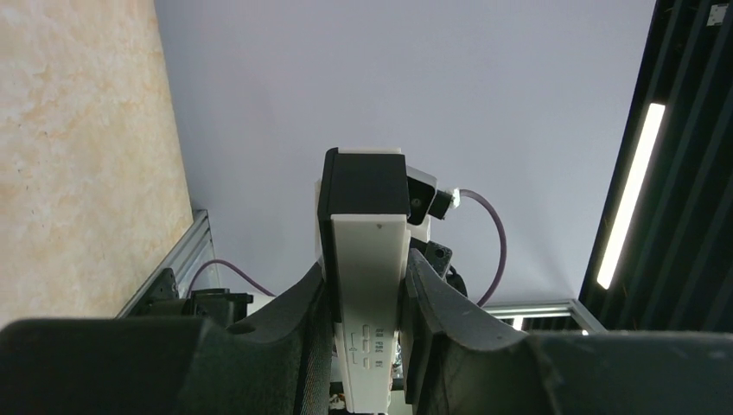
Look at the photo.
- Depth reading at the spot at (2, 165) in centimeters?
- Maybe 32.9 cm.
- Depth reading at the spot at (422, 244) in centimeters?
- Maybe 29.9 cm.
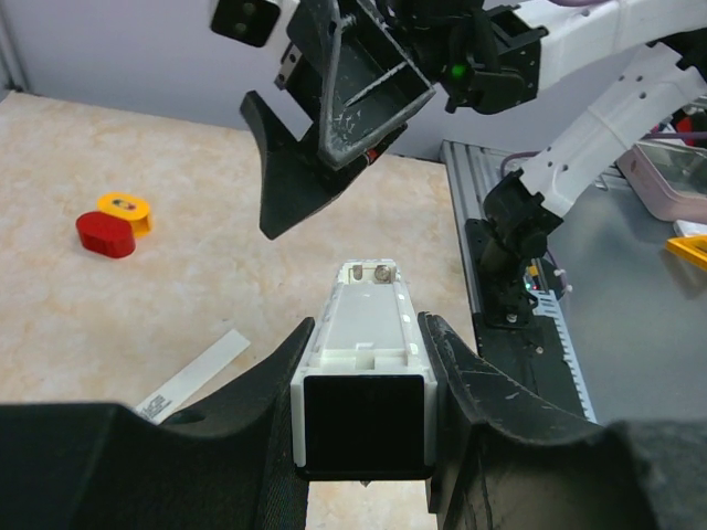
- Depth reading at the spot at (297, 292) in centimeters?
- Maybe 59.6 cm.
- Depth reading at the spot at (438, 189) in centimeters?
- Maybe 78.3 cm.
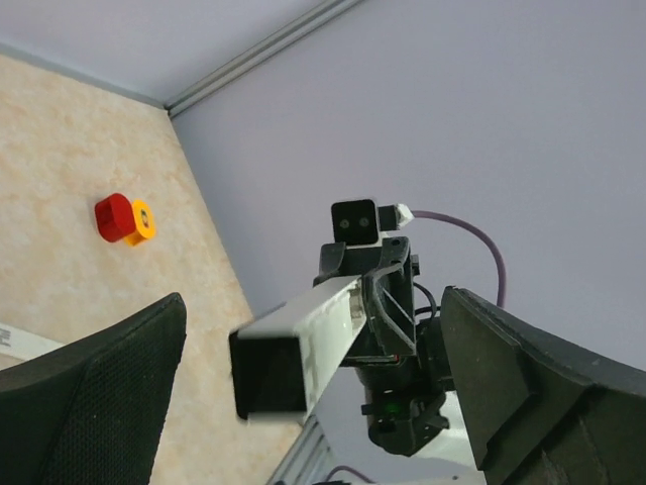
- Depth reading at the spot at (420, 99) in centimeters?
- Maybe 82.0 cm.
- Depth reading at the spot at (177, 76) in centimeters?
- Maybe 86.1 cm.
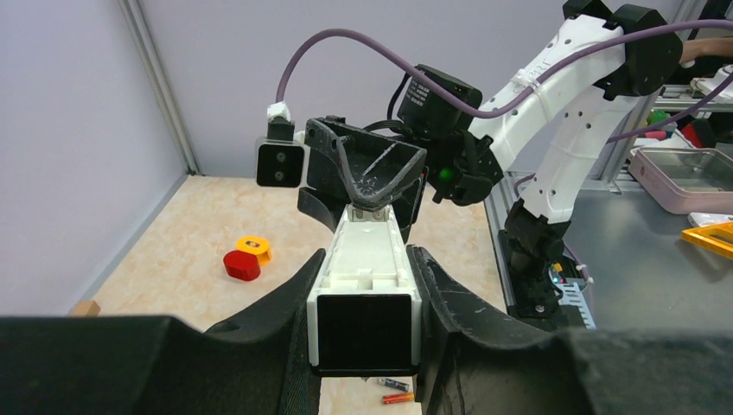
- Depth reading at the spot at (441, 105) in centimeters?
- Maybe 33.4 cm.
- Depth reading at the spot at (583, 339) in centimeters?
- Maybe 3.8 cm.
